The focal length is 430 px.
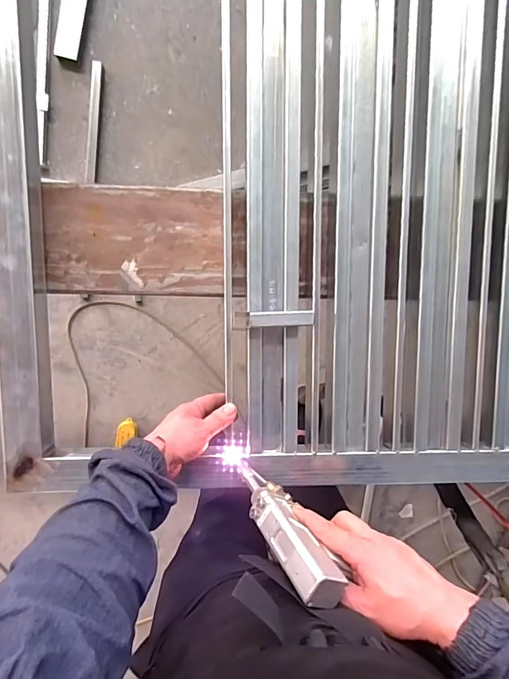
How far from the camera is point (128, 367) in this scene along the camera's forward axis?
50.05 inches

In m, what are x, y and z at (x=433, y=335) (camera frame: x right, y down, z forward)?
(0.255, -0.002, 0.606)

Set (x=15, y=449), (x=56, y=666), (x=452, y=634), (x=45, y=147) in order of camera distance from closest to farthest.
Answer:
1. (x=56, y=666)
2. (x=452, y=634)
3. (x=15, y=449)
4. (x=45, y=147)

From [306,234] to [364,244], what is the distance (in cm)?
8.5

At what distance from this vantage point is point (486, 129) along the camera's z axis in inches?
23.82

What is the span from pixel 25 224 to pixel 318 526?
51.1cm

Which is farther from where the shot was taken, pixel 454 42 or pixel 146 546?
pixel 454 42

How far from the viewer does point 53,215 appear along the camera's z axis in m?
0.607

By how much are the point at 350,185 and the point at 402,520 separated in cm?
114.9

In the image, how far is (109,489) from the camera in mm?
428

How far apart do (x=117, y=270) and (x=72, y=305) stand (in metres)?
0.701

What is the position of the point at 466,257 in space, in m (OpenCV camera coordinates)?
(0.297, -0.110, 0.606)

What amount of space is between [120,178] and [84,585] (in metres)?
1.149

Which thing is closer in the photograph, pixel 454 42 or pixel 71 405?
pixel 454 42

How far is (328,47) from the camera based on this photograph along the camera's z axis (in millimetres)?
583

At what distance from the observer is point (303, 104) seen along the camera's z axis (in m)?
0.584

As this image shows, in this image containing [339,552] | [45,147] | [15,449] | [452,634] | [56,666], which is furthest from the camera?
[45,147]

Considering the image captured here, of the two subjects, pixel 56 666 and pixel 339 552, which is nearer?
pixel 56 666

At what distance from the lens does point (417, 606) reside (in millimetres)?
356

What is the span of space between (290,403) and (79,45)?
3.868 ft

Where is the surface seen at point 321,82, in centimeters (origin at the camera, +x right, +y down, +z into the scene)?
(8.7, -32.7, 58.5)

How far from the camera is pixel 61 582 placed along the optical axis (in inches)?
13.07

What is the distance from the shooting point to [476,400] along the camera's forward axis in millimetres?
610
